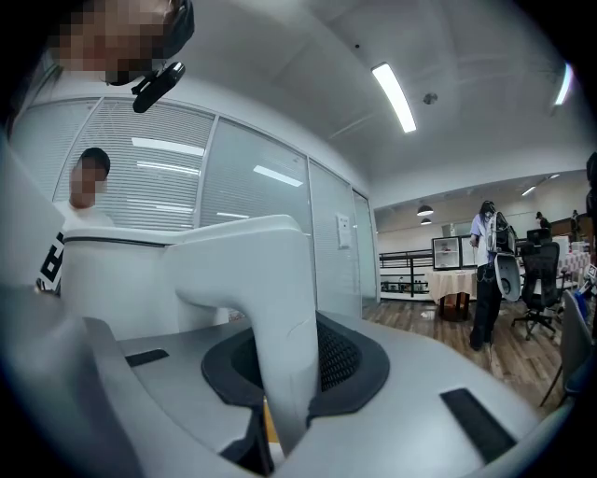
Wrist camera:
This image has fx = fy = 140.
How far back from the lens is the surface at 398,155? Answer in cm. About 253.8 centimeters.
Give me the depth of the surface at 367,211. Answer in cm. Somewhere near 292.3 centimeters.
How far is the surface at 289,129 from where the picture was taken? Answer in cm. Approximately 148.6 centimeters.
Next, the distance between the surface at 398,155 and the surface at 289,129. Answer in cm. It's about 266.6 centimeters.
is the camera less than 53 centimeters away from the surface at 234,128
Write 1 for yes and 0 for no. 0
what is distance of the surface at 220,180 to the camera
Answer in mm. The camera is 912 millimeters from the surface at 220,180.
